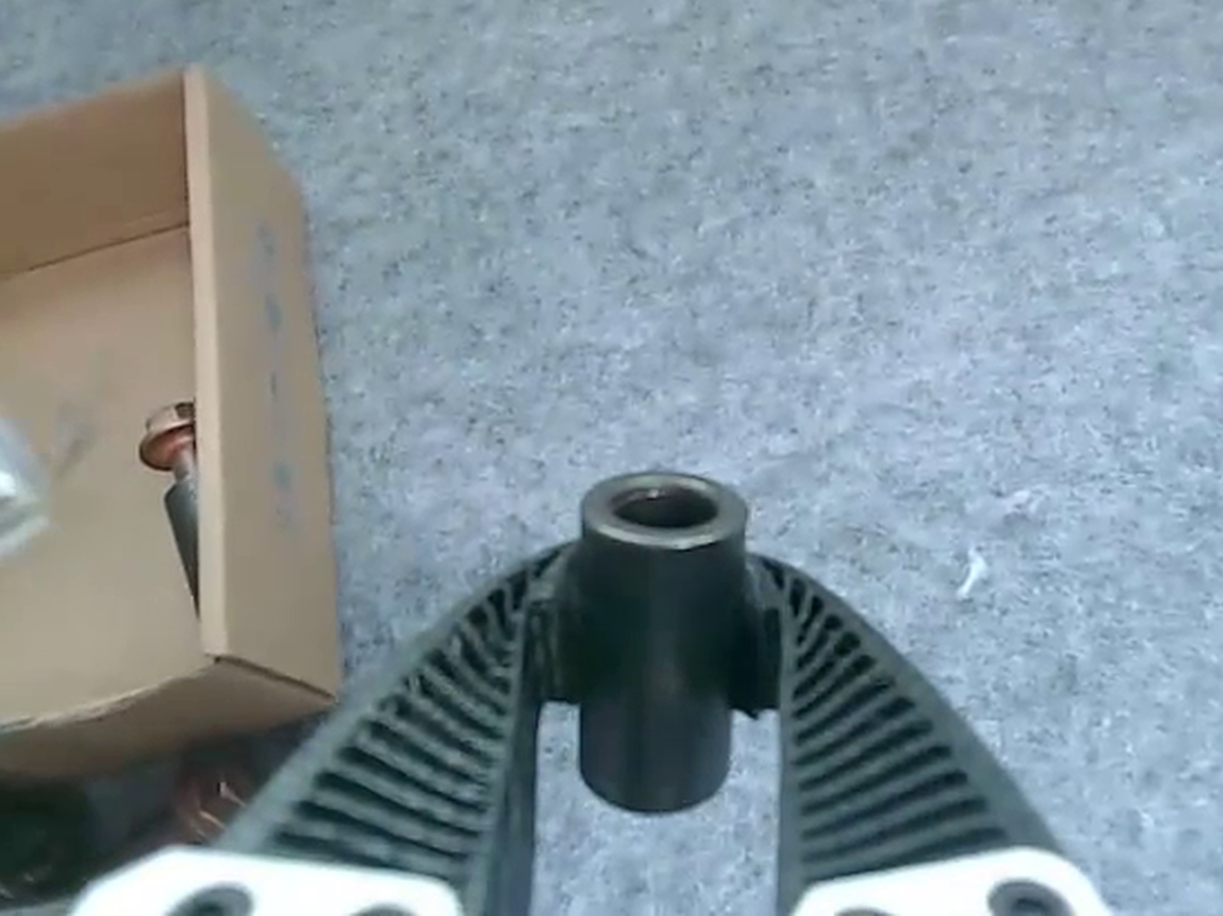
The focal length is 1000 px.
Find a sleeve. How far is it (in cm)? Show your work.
Position in the image: (657, 685)
Opposite edges: (552, 652), (763, 631)
Size in the image = √((763 - 552)² + (652 - 631)²) = 212 px
True size ≈ 2.4 cm
Depth = focal length · true size / size in the image = 1000 · 2.4 / 212 = 11.3 cm
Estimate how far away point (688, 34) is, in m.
0.306
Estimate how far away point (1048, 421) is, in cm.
23.5
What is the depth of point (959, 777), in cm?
8.6
